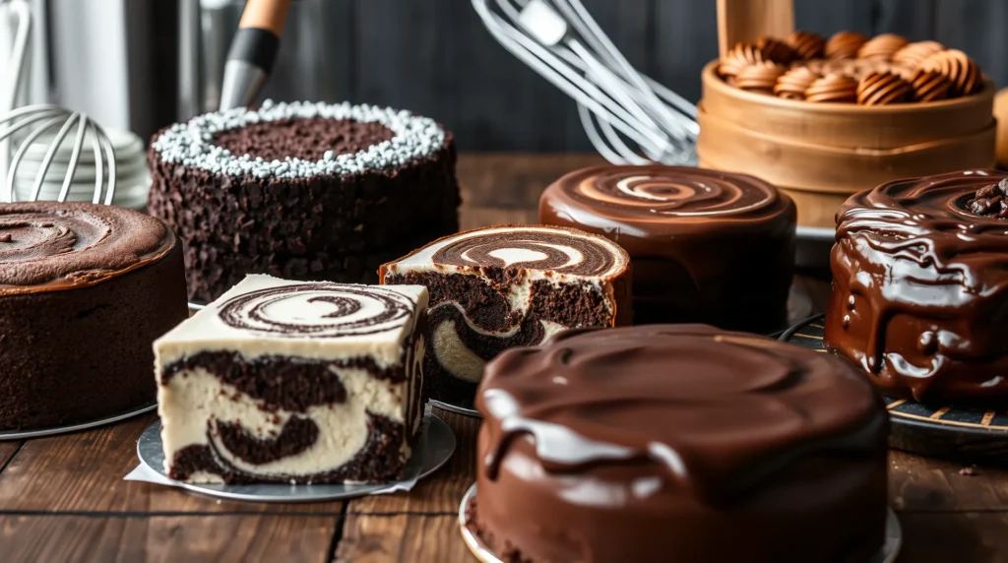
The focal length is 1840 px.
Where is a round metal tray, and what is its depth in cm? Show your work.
Location: (417, 469)
Opposite edges: (152, 469), (454, 451)
Span in pixels = √((454 - 152)² + (469 - 451)²) = 303 px
True span ≈ 14.2 cm
Distance = focal length · true span / span in pixels = 1840 · 14.2 / 303 = 86.2 cm
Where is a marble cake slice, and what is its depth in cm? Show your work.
Location: (293, 385)
Opposite edges: (158, 408), (422, 360)
Span in pixels = √((422 - 158)² + (408 - 360)²) = 268 px
True span ≈ 12.3 cm
Distance = focal length · true span / span in pixels = 1840 · 12.3 / 268 = 84.4 cm
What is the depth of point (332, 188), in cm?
99.7
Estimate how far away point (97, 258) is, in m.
0.90
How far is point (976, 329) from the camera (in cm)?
86.1
